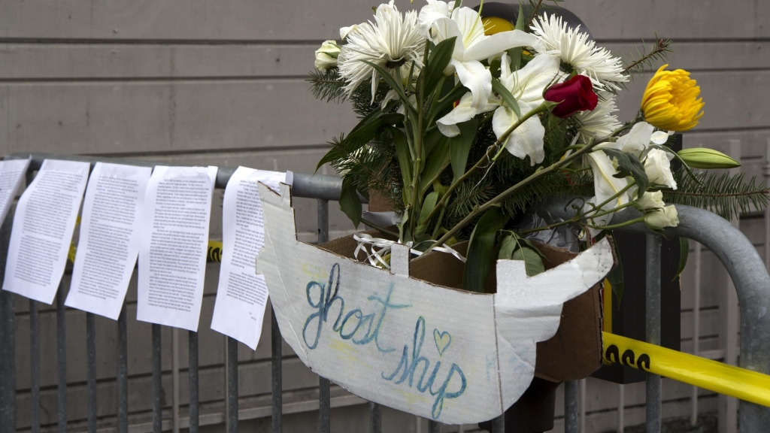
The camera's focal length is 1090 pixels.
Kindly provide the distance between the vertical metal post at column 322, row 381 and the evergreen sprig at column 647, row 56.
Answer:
0.74 m.
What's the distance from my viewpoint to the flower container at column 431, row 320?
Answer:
1.31 m.
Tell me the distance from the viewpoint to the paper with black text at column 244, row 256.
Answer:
1.85 m.
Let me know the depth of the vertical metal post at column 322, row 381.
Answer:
1.75 m.
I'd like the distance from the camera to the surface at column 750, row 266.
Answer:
1.28 m.
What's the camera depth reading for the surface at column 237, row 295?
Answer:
1.86 m.
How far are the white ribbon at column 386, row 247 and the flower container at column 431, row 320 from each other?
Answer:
0.14 m.
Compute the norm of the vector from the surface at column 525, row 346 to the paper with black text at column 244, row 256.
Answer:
0.73 m.
